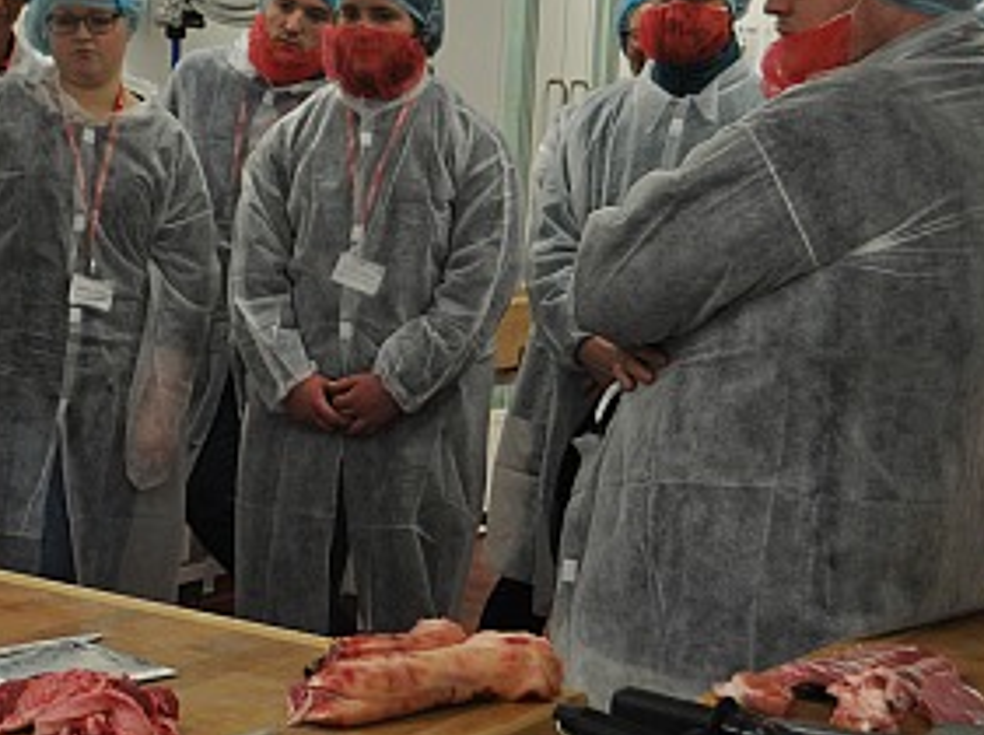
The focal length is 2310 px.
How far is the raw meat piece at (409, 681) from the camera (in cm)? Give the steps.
Opposite edges: (288, 696), (559, 659)
Physical size ≈ 25.0 cm
Size in the image = sqrt((559 - 288)^2 + (696 - 659)^2) = 274 px
Depth = focal length * physical size / size in the image = 2310 * 25.0 / 274 = 210.8 cm
